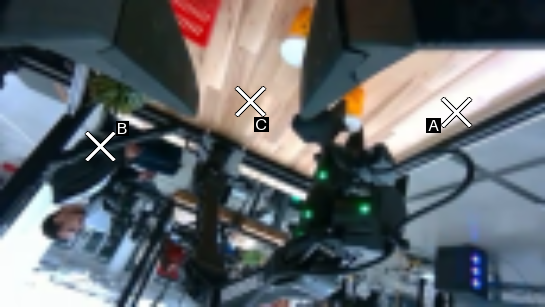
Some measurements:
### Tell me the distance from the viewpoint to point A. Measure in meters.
0.429 m

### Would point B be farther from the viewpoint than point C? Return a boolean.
True

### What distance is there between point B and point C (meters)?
0.398 m

